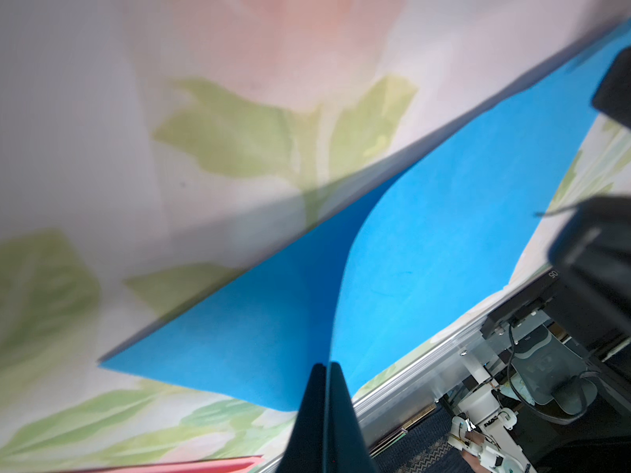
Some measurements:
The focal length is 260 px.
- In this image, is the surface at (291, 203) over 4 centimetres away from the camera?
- yep
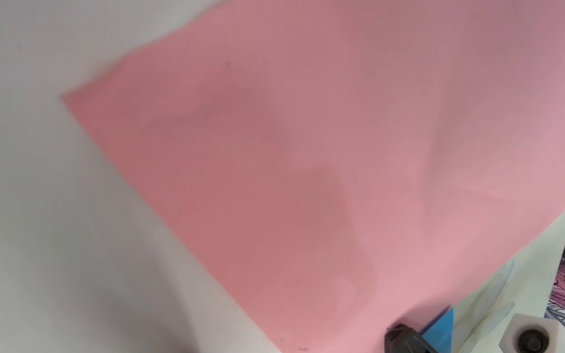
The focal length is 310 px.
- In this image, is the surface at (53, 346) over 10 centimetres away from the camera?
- nope
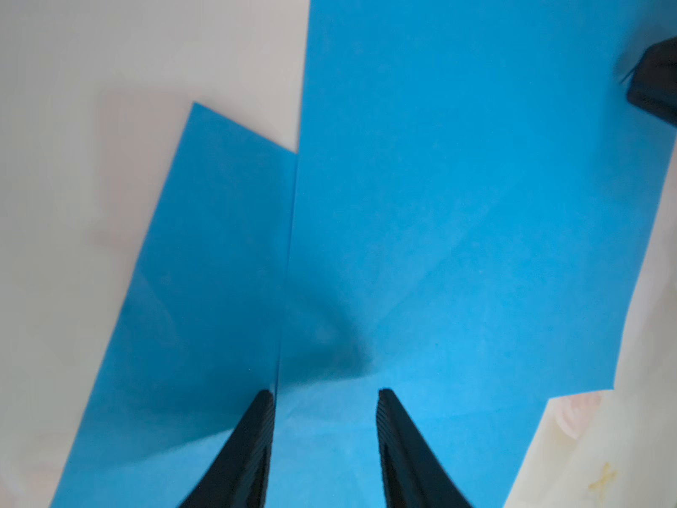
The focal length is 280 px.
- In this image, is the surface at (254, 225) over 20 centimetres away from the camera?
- nope
